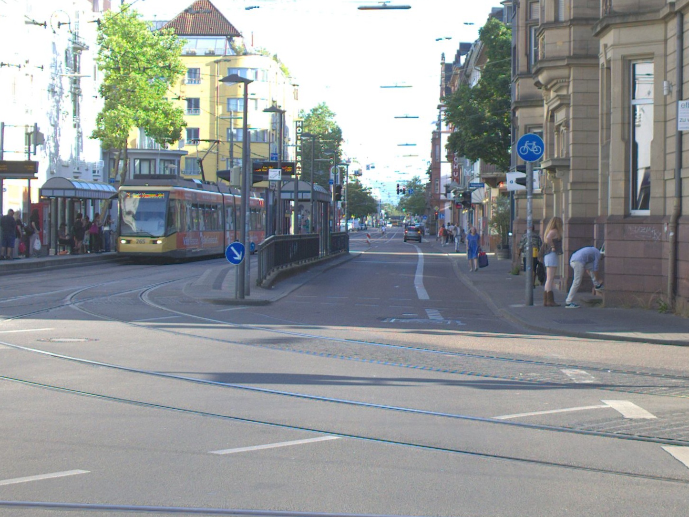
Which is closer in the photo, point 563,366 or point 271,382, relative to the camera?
point 271,382

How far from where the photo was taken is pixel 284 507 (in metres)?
8.75

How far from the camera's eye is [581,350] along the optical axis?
20244 mm

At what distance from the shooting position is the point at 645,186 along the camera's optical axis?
3084 cm

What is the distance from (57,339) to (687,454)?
10.7 metres

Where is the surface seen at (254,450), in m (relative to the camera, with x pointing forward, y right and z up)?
(10.82, -0.60, -1.26)

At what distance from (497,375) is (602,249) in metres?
15.3

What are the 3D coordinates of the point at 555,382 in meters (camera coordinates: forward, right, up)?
(16.04, 2.07, -1.21)

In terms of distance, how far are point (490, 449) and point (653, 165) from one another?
75.6ft

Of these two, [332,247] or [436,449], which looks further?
[332,247]

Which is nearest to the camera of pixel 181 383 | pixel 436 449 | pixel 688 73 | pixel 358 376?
pixel 436 449

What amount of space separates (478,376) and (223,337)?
5125mm

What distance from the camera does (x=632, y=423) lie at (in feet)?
41.2

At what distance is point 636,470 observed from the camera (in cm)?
1022

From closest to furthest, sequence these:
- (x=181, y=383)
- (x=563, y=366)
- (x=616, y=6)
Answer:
(x=181, y=383)
(x=563, y=366)
(x=616, y=6)

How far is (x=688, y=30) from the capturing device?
29.3 metres

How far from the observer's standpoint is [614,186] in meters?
32.6

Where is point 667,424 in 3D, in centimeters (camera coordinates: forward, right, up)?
(1253, 249, -127)

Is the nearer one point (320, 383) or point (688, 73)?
point (320, 383)

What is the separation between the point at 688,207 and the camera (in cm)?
2929

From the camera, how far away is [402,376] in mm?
16297

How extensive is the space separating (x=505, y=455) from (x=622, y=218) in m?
20.6

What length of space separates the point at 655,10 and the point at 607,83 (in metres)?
8.27
